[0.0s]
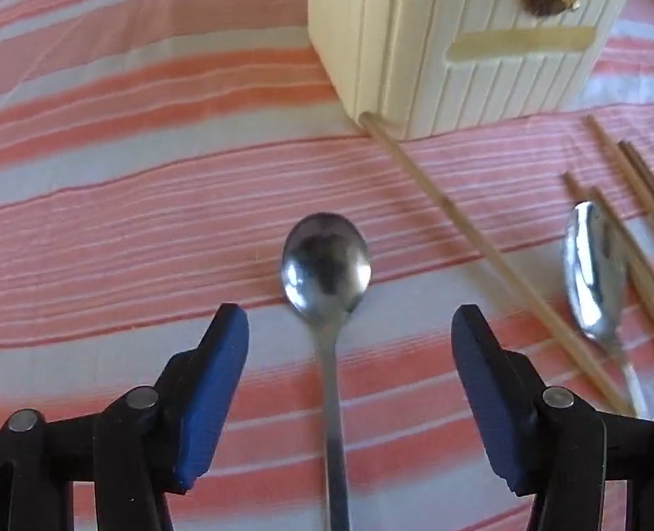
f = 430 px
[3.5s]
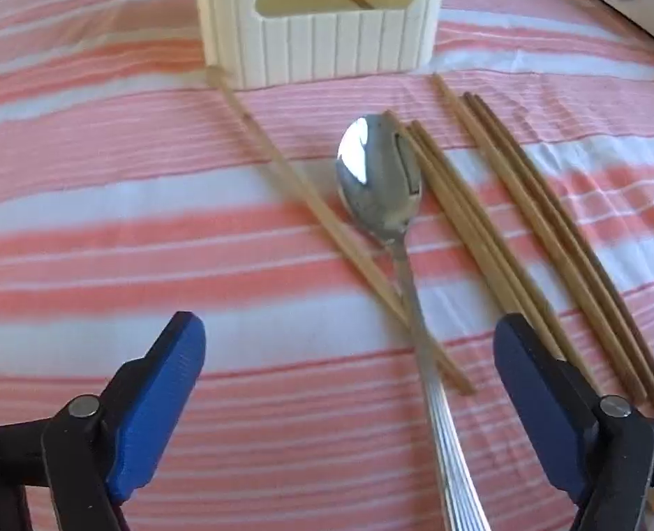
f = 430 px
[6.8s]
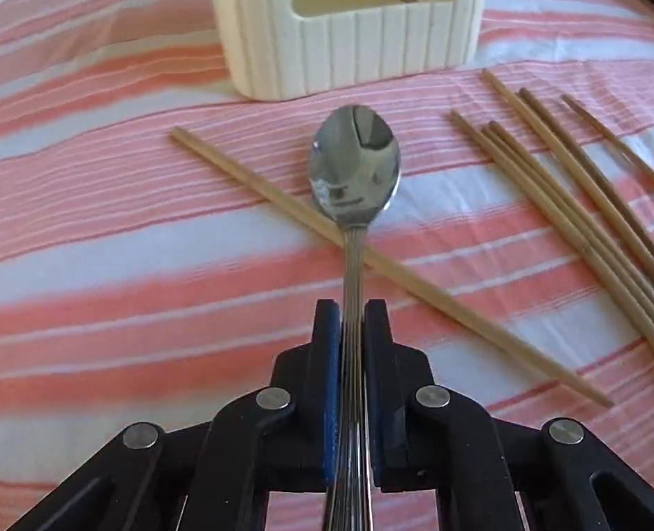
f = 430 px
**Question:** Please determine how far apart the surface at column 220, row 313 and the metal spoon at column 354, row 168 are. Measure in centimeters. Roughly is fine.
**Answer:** 7 centimeters

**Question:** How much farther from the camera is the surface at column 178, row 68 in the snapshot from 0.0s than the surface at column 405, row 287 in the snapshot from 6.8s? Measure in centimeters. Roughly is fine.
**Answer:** 7 centimeters

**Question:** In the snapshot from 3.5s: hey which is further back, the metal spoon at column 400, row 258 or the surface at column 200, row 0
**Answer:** the surface at column 200, row 0

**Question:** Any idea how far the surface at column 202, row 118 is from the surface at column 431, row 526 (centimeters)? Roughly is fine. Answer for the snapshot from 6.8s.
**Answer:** 22 centimeters

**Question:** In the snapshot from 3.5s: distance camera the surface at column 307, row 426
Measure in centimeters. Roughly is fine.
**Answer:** 14 centimeters

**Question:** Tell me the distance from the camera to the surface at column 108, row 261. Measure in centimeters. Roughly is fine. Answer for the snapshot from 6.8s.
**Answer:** 17 centimeters

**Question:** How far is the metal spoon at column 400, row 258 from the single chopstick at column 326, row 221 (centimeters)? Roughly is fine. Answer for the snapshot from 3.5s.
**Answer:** 4 centimeters

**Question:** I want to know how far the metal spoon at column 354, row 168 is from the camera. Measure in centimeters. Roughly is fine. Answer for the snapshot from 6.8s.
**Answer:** 16 centimeters

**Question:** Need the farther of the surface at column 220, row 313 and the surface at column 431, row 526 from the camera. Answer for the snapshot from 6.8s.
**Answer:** the surface at column 220, row 313

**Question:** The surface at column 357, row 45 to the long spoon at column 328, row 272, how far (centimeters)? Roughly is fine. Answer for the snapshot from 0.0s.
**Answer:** 10 centimeters

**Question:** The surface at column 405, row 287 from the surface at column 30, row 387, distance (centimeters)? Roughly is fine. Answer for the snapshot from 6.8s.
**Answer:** 15 centimeters

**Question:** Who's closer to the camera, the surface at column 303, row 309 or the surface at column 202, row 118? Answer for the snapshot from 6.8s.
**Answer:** the surface at column 303, row 309

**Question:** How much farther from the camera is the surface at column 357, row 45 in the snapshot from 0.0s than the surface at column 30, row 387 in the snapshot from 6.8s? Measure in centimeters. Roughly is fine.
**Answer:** 4 centimeters

